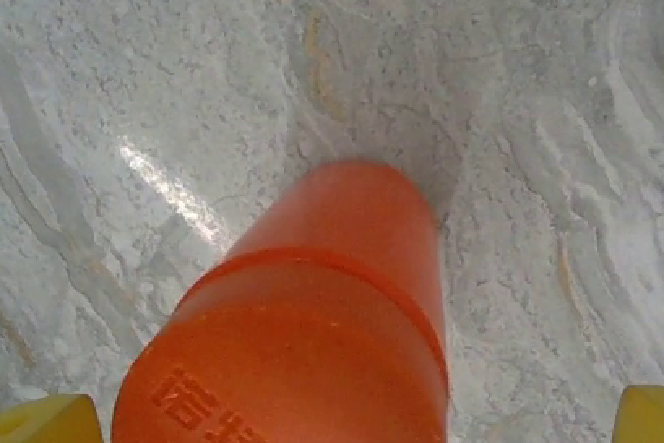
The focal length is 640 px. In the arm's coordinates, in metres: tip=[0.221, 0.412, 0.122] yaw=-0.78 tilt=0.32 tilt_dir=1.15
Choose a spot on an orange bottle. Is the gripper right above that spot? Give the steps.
Orange bottle: pixel (278, 432)
Going straight down, the gripper lands at: (358, 420)
Error right in the picture ≈ -0.012 m
Error up in the picture ≈ -0.001 m
Picture right, in the arm's axes = (cos(yaw), sin(yaw)) = (cos(-0.78), sin(-0.78)) = (0.711, -0.703)
Picture up, in the arm's axes = (-sin(yaw), cos(yaw)) = (0.703, 0.711)
Move = error right × picture right + error up × picture up = -0.012 × (0.711, -0.703) + (-0.001) × (0.703, 0.711) = (-0.009, 0.008) m
Goal = tip + move = (0.221, 0.412) + (-0.009, 0.008) = (0.212, 0.420) m
Distance to move = √((-0.009)² + 0.008²) = 0.012 m
Lined up (within 0.02 m)? 0.012 < 0.02, so yes
